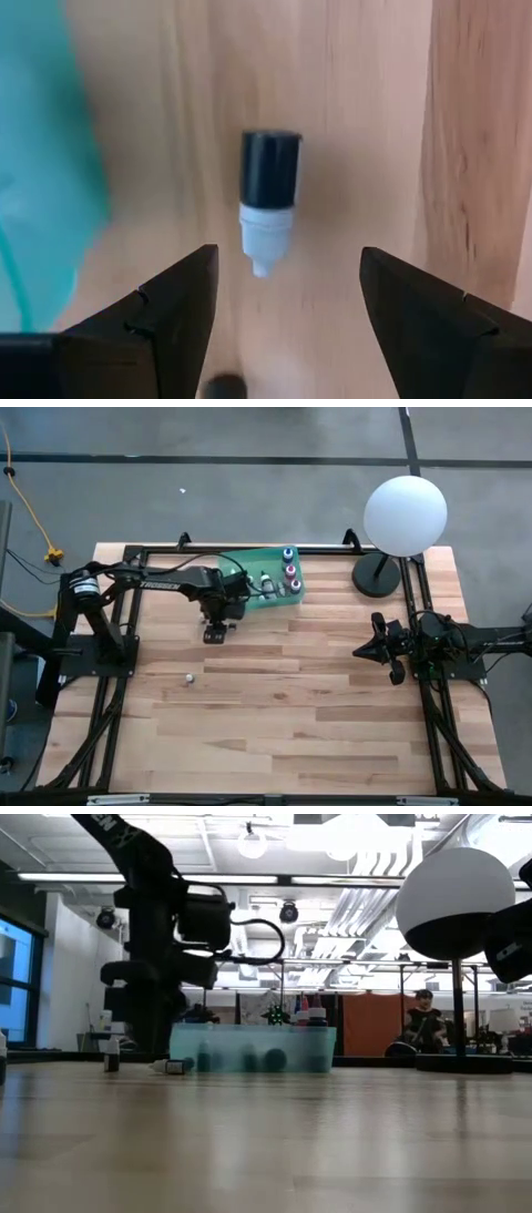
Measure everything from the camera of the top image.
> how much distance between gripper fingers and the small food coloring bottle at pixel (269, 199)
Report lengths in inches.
0.9 in
